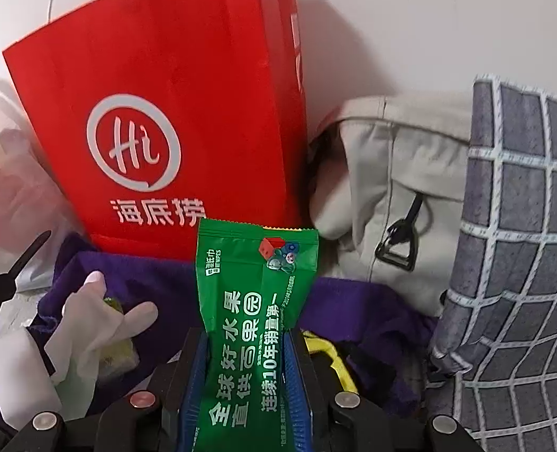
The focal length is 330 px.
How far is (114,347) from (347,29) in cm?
34.4

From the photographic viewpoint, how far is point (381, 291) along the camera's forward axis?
0.821 feet

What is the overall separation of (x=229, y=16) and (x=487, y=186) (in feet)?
0.56

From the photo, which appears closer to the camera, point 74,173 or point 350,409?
point 350,409

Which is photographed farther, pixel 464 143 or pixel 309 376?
pixel 464 143

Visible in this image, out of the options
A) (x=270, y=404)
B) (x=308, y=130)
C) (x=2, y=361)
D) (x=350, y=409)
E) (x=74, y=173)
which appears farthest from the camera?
(x=308, y=130)

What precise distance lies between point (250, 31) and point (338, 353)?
0.22 meters

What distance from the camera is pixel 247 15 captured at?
0.524ft

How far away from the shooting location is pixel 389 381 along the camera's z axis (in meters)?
0.19

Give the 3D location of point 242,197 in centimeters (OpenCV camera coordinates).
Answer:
(-2.7, -2.1, 24.2)

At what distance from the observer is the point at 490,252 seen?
6.11 inches

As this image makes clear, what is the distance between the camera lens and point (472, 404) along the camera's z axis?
0.18 meters

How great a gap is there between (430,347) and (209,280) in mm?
178

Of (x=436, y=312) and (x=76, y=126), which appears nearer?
(x=76, y=126)

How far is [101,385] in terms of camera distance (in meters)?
0.22

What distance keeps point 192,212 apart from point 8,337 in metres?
0.20

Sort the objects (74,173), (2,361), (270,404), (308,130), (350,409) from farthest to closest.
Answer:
(308,130) → (74,173) → (2,361) → (270,404) → (350,409)

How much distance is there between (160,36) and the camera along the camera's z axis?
0.556 ft

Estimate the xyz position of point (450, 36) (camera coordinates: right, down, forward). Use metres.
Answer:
(0.165, -0.180, 0.238)

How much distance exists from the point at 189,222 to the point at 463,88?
293 millimetres

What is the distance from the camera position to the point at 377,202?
0.25 m

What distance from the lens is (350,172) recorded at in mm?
235

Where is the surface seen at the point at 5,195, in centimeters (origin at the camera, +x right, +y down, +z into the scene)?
(-28.1, -4.0, 25.1)
